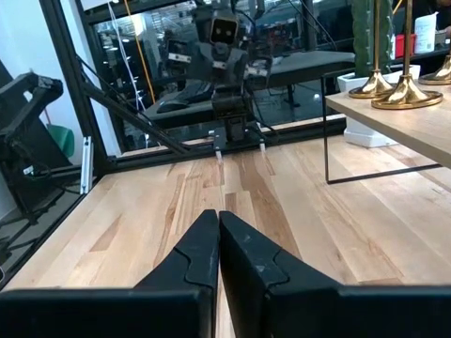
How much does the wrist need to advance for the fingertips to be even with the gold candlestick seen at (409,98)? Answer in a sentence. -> The gripper's remaining advance to be level with the gold candlestick seen at (409,98) is 25.1 centimeters.
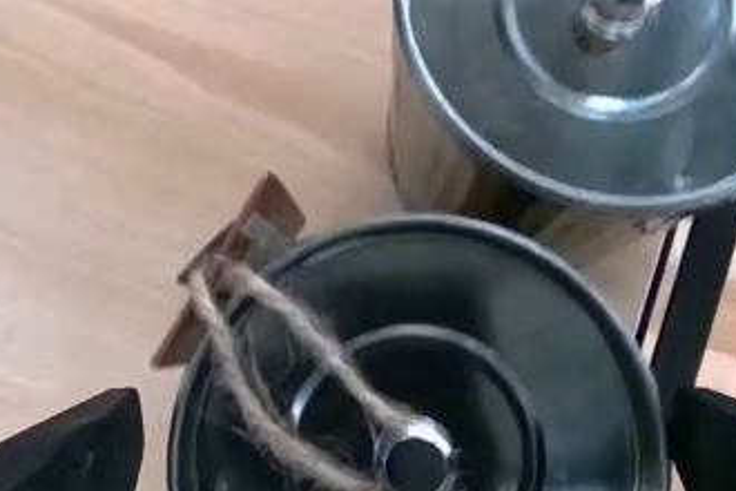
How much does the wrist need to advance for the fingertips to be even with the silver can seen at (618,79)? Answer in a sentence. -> The gripper's remaining advance to be level with the silver can seen at (618,79) is 2.8 centimeters.
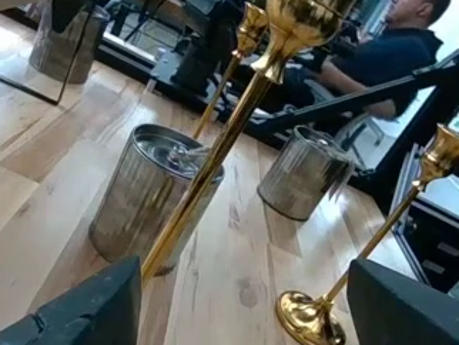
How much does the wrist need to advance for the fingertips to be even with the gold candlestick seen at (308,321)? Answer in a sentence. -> The gripper's remaining advance to be level with the gold candlestick seen at (308,321) is 24.2 centimeters.
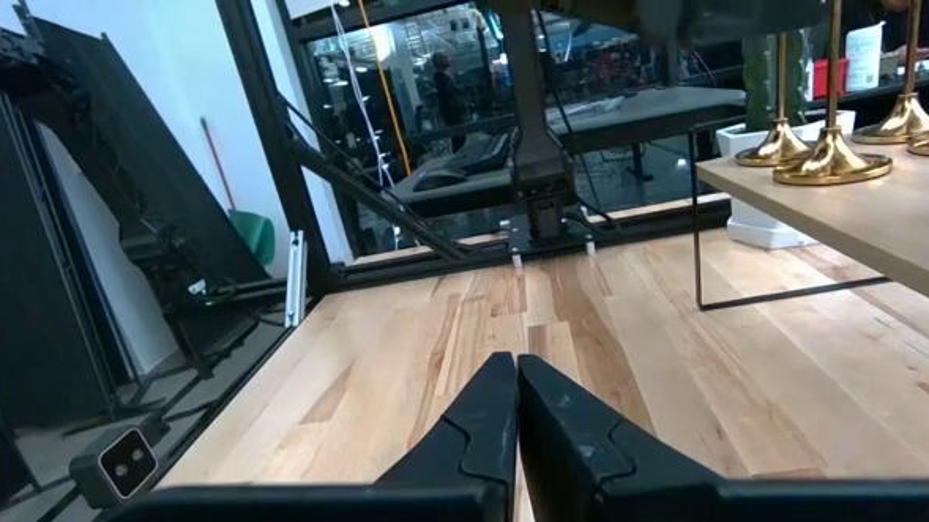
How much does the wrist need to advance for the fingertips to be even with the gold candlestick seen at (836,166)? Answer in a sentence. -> The gripper's remaining advance to be level with the gold candlestick seen at (836,166) is 25.2 centimeters.
